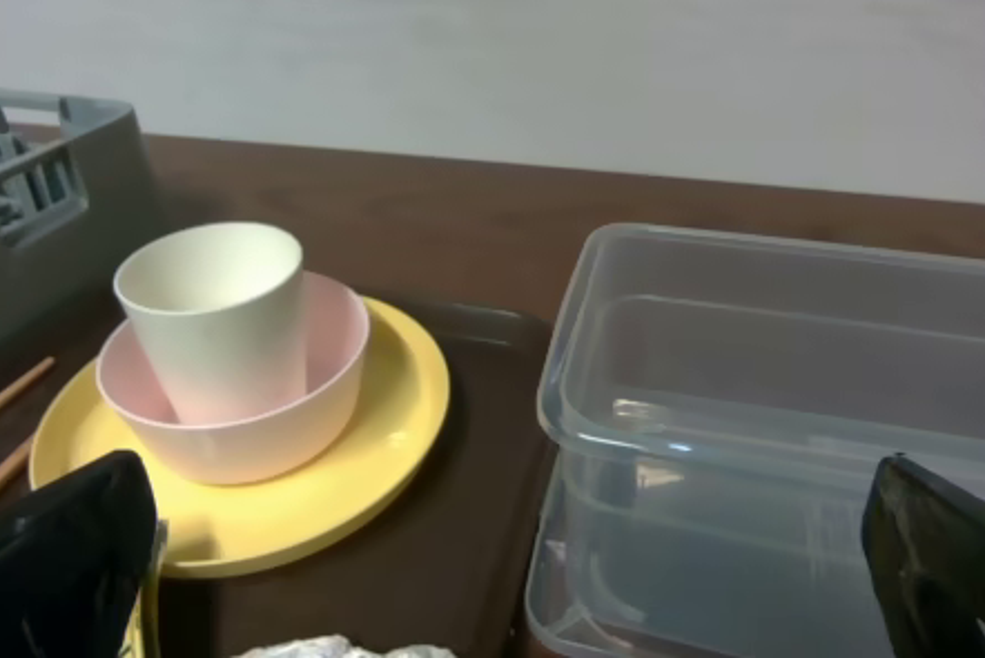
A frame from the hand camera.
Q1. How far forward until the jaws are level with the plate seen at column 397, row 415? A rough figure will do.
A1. 21cm

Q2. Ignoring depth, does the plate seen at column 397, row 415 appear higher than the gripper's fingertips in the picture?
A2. Yes

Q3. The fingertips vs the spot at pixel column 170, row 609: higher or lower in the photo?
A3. Higher

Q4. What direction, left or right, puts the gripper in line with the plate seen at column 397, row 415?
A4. Left

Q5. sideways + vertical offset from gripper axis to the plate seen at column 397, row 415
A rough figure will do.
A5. Left by 5cm, then down by 14cm

